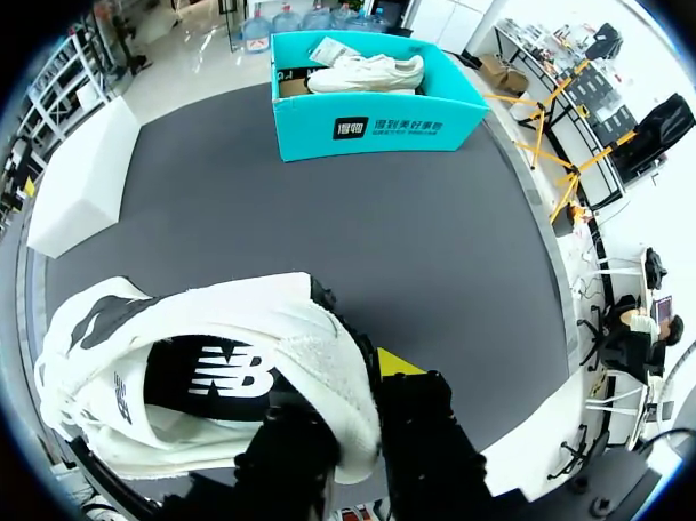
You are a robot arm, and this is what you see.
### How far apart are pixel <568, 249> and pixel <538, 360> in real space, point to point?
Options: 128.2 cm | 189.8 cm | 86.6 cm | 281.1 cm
189.8 cm

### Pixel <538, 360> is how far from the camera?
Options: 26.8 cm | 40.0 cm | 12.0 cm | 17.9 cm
40.0 cm

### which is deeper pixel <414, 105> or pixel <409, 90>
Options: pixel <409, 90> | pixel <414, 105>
pixel <409, 90>

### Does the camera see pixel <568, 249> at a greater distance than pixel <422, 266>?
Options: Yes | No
Yes

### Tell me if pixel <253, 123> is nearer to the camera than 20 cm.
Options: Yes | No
No

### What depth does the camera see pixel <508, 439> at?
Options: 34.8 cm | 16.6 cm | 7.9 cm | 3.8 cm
34.8 cm

